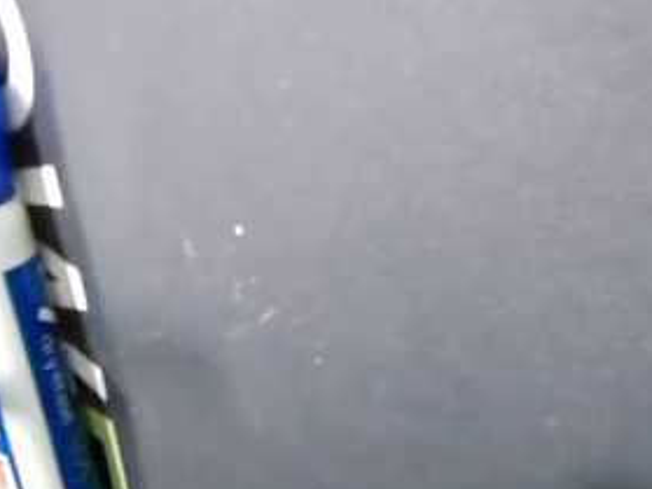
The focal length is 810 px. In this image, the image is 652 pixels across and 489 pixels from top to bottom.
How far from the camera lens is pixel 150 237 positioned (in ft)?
0.44

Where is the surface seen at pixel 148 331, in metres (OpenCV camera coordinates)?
(-0.031, 0.015, 0.145)

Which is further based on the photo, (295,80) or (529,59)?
(295,80)

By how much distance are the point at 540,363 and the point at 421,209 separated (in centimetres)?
2.2

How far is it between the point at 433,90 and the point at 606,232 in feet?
0.08

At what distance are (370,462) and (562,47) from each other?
0.221 ft

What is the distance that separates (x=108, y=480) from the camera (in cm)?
18.2

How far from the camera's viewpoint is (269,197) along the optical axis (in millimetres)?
110

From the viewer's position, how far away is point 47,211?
15.4 centimetres

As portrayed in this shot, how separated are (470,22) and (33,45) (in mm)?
85

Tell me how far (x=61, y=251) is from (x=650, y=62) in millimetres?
118

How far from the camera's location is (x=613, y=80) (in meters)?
0.07

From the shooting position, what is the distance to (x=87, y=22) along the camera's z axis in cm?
12.2

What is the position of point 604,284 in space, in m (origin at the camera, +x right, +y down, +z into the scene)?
(0.028, 0.004, 0.081)

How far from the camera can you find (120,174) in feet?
0.43

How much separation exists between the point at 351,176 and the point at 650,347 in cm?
3.9

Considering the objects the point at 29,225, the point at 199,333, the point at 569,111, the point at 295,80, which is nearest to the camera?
the point at 569,111

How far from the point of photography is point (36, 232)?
16.0 centimetres

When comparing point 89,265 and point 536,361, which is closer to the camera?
point 536,361

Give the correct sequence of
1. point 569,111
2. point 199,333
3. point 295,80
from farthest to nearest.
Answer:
point 199,333
point 295,80
point 569,111

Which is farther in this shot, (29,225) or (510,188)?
(29,225)

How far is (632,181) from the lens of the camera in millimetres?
75

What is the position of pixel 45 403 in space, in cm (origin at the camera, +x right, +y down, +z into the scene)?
(-5.4, 3.1, 16.2)
